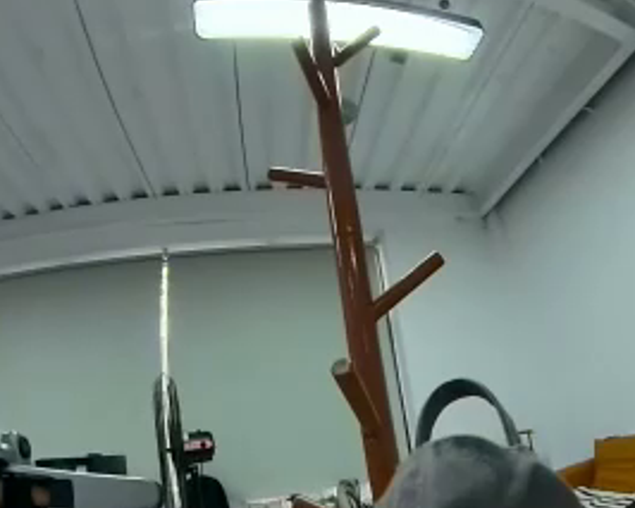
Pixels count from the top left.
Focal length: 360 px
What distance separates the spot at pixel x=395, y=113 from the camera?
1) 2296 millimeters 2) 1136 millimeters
1
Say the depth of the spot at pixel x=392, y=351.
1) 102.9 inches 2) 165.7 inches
1
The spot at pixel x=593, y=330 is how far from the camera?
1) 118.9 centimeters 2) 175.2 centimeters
2
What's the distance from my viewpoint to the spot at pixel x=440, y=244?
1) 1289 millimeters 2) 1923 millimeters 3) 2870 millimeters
3
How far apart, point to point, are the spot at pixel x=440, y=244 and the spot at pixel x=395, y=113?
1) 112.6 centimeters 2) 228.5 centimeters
1
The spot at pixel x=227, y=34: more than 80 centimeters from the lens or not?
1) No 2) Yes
2
